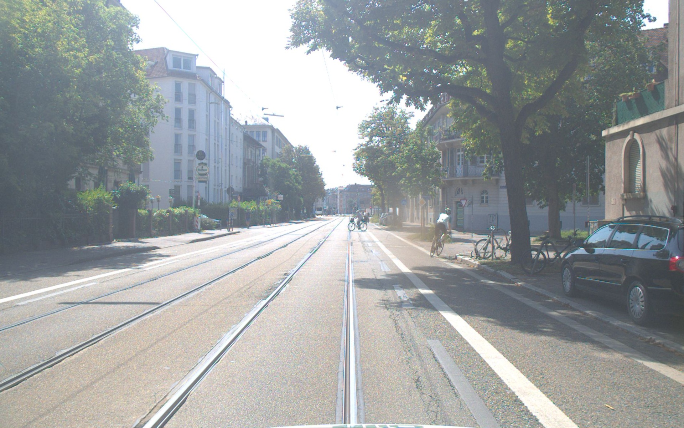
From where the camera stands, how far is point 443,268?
1644 cm

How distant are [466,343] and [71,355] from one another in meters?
4.35

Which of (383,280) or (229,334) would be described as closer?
(229,334)

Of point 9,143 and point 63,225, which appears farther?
point 63,225

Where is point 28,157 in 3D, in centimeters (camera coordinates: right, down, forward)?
(-1073, -169, 1933)

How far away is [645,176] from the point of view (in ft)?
57.8

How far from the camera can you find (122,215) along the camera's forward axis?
29307 mm

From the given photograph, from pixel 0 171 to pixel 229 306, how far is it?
12.5 metres

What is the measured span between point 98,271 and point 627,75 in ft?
76.3

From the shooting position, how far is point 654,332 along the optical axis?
24.8 feet

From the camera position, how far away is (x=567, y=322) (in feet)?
27.3

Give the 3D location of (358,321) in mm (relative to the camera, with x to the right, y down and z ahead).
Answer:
(151, 1497, 8169)

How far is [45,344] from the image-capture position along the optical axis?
6474 millimetres

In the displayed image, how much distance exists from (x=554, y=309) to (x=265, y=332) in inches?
197

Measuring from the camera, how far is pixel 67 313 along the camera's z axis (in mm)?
8441

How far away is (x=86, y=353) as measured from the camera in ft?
19.8

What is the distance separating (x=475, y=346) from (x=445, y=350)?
1.83ft

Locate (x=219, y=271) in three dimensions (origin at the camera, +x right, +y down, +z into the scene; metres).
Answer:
(-3.38, 1.52, 15.17)

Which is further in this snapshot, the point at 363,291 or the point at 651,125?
the point at 651,125

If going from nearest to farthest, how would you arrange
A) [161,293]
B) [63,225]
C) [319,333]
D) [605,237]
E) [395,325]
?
[319,333] → [395,325] → [605,237] → [161,293] → [63,225]

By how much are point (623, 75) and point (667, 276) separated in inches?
819

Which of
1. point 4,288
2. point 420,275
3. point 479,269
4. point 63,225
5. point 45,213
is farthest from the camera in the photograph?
point 63,225

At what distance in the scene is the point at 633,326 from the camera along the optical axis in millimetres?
8088
